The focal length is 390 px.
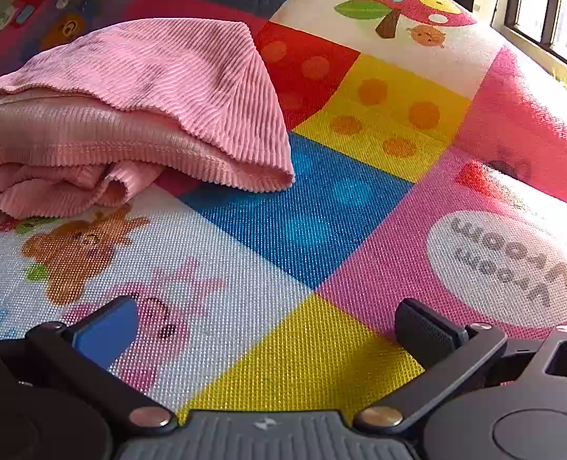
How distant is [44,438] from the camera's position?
4.5cm

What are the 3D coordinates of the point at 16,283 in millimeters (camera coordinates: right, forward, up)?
(-129, 159, -28)

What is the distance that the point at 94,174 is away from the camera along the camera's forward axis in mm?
205

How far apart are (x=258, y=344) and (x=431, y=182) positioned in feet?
0.465

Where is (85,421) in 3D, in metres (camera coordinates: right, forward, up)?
(-0.031, 0.052, -0.031)

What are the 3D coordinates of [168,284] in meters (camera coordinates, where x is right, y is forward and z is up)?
(-0.050, 0.166, -0.024)

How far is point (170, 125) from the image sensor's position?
201 mm

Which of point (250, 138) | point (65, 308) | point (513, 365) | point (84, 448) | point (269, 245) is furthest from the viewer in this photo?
point (250, 138)

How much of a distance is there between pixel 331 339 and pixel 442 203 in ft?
0.345

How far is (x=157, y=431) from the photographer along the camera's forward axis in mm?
55

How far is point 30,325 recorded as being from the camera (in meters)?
0.141

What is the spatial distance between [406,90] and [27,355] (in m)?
0.277

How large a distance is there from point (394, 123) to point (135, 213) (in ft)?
0.602

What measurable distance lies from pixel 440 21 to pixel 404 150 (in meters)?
0.141

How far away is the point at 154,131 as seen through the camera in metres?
0.197

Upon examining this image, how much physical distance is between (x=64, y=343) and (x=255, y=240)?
0.118m

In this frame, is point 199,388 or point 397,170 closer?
point 199,388

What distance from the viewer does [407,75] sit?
0.881 feet

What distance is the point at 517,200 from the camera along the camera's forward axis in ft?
0.674

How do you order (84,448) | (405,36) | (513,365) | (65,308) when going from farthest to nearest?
1. (405,36)
2. (65,308)
3. (513,365)
4. (84,448)

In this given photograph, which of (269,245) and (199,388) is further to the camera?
(269,245)

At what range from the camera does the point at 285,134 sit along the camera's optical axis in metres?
0.239

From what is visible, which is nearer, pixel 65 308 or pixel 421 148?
pixel 65 308
